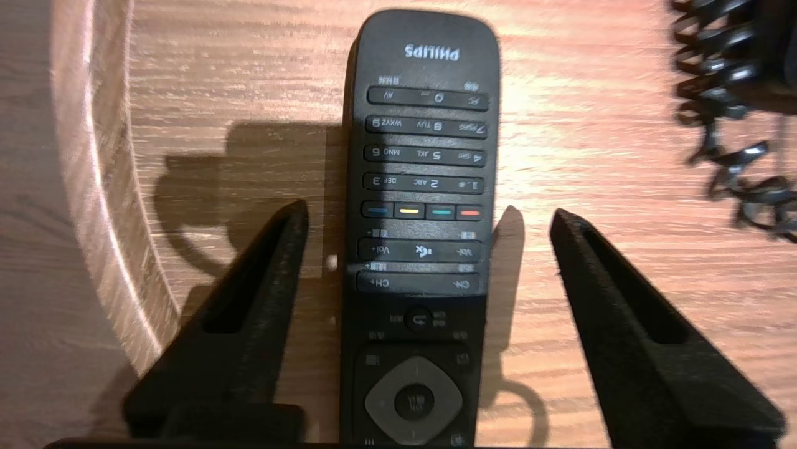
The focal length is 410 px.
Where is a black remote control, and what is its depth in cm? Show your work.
Position in the image: (424, 64)
Edges: (346, 226), (491, 231)
Apparent span = √((491 - 346)² + (231 - 226)²) = 145 px
Physical span ≈ 3.4 cm
Depth = focal length × physical span / apparent span = 410 × 3.4 / 145 = 9.6 cm
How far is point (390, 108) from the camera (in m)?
0.09
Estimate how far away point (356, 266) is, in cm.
9.6
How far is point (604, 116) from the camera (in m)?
0.16
